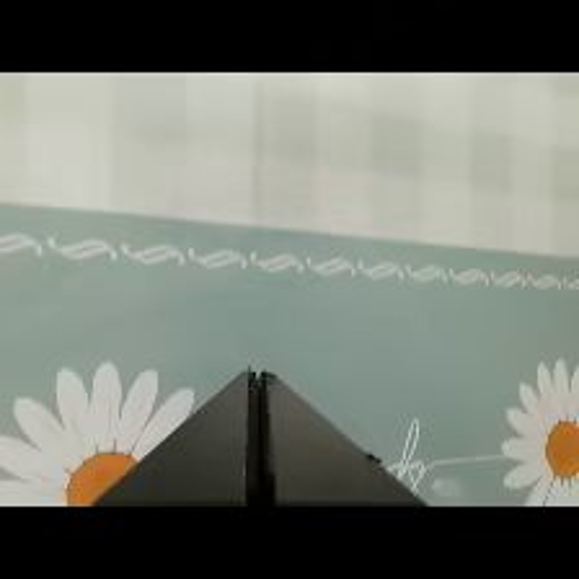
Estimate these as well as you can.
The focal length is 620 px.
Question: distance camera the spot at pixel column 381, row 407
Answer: 14.2 inches

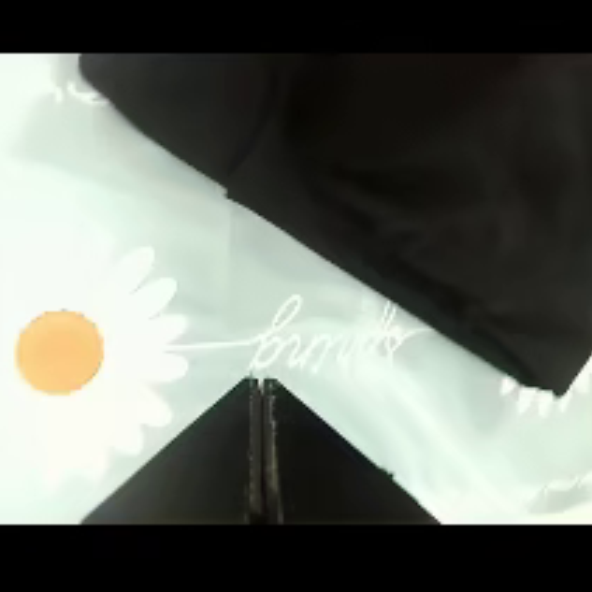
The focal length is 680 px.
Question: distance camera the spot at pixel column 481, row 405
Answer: 16.7 inches

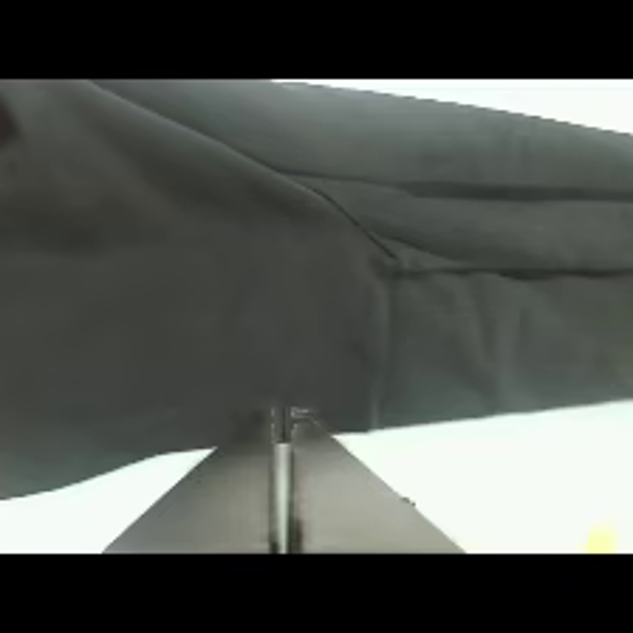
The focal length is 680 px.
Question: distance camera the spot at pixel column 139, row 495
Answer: 11.5 inches

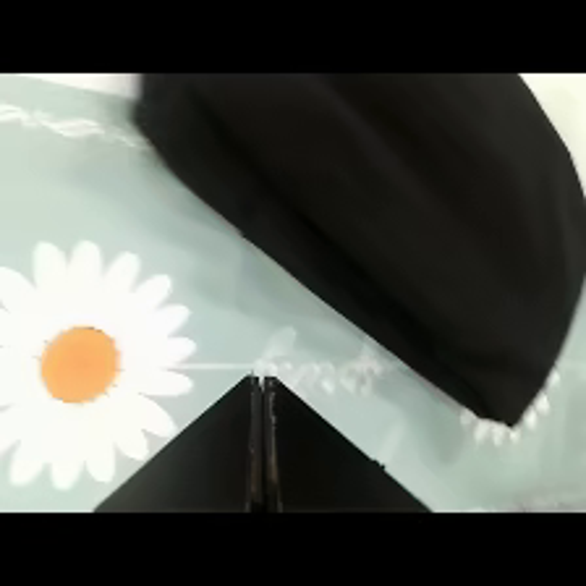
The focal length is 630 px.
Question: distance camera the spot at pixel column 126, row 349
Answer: 12.4 inches

